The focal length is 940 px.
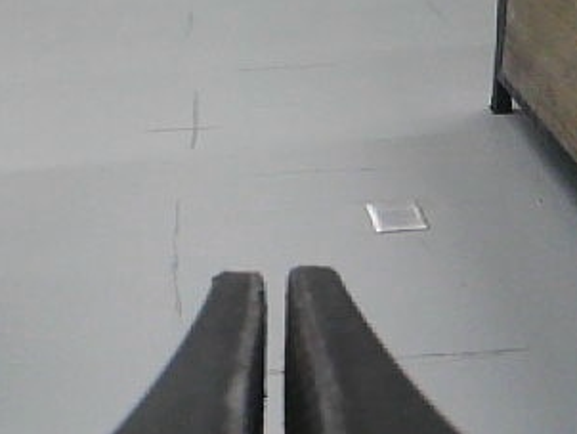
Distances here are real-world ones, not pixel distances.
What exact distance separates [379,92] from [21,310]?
4.092ft

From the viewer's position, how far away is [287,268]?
6.210ft

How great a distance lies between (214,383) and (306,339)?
13mm

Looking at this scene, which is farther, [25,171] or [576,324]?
[25,171]

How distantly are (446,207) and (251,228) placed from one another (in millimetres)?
425

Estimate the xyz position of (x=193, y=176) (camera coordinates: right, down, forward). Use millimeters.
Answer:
(-226, -95, 2246)

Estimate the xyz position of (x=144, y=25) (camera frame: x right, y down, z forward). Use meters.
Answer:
(-0.507, -0.668, 3.249)

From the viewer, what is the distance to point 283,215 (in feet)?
6.82

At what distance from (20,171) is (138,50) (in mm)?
865

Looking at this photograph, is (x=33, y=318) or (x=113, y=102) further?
(x=113, y=102)

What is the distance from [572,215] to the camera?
202.3 cm

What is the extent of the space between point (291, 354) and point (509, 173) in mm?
2140

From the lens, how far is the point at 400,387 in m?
0.09

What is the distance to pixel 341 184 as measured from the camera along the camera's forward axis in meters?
2.19

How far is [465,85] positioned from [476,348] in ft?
3.93

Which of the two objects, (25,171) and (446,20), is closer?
(25,171)

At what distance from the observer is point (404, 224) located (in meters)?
2.02

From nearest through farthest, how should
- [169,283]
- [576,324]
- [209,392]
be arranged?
[209,392] → [576,324] → [169,283]

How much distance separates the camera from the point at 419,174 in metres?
2.21

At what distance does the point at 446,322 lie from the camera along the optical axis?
1724 millimetres

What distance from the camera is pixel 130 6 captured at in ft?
11.33

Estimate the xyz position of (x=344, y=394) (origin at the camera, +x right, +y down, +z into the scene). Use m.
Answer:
(0.005, 0.016, 0.089)

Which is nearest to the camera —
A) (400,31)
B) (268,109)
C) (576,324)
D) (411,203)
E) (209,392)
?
(209,392)
